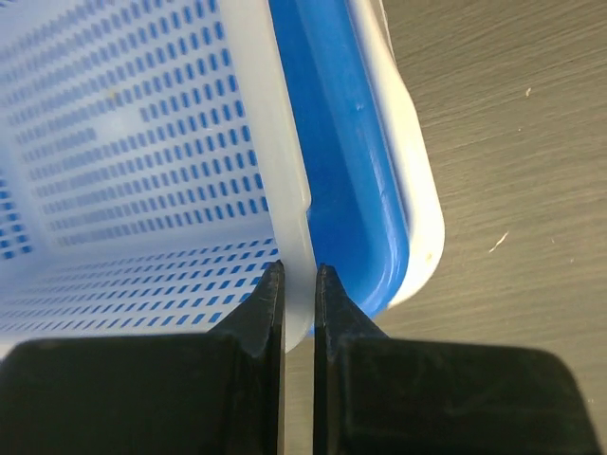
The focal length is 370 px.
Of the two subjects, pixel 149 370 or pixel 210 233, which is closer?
pixel 149 370

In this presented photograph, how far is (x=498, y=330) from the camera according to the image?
1.138ft

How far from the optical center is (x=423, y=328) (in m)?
0.362

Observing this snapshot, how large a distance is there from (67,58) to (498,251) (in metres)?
0.382

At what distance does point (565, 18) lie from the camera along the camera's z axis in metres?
0.260

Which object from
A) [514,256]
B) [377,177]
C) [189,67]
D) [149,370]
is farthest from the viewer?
[514,256]

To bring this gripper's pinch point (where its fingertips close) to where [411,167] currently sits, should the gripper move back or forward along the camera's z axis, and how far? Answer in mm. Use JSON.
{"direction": "forward", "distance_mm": 21}

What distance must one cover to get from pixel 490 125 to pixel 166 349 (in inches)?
12.51

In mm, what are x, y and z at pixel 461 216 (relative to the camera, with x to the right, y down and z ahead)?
(136, -11, 320)

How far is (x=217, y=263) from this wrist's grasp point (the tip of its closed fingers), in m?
0.132

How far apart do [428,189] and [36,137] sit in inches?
12.67

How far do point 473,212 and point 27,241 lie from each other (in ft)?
1.333

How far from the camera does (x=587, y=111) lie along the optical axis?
27.5 centimetres

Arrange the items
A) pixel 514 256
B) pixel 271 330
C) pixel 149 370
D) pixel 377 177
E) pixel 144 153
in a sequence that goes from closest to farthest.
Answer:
pixel 149 370
pixel 271 330
pixel 377 177
pixel 144 153
pixel 514 256

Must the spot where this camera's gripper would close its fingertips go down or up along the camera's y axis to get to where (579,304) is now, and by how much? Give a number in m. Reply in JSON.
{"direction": "down", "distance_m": 0.050}

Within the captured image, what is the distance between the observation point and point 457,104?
11.49 inches

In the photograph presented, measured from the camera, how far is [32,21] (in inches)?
10.98

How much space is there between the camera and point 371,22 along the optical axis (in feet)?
0.515

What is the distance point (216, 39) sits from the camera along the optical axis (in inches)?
9.56

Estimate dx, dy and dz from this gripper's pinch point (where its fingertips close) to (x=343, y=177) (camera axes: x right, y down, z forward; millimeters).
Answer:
(21, -41, 25)

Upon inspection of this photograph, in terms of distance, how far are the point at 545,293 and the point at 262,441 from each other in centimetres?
34.4

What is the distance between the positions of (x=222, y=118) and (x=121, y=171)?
0.102 m

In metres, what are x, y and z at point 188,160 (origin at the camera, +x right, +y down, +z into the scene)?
(-0.086, -0.051, 0.276)

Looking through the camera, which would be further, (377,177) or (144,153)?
(144,153)

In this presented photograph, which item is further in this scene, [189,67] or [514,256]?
[514,256]

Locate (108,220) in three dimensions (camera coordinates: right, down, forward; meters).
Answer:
(-0.167, -0.007, 0.316)

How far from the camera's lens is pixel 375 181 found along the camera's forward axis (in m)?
0.167
